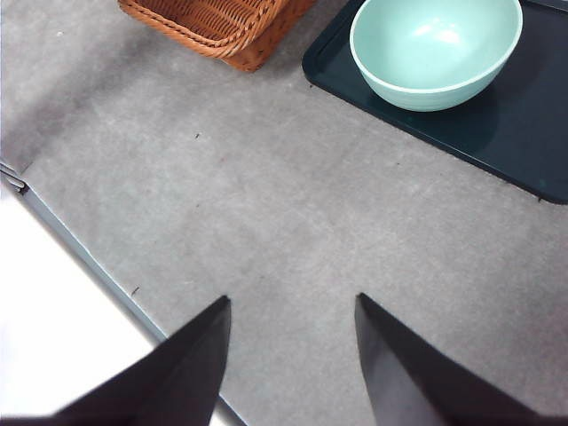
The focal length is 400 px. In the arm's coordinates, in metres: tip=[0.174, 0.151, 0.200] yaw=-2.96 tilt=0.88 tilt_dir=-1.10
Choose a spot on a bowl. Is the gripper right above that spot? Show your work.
Bowl: pixel (435, 49)
Spot straight below the gripper: (373, 366)
Offset right in the picture ≈ 0.076 m
Offset up in the picture ≈ 0.255 m
Picture right, in the arm's axes = (cos(yaw), sin(yaw)) = (cos(-2.96), sin(-2.96)) = (-0.984, -0.181)
Picture up, in the arm's axes = (-sin(yaw), cos(yaw)) = (0.181, -0.984)
Move = offset right × picture right + offset up × picture up = 0.076 × (-0.984, -0.181) + 0.255 × (0.181, -0.984) = (-0.029, -0.265) m
Goal = tip + move = (0.174, 0.151) + (-0.029, -0.265) = (0.145, -0.114) m
Length of the move = √((-0.029)² + (-0.265)²) = 0.267 m
Lined up (within 0.02 m)? 0.267 ≥ 0.02, so no
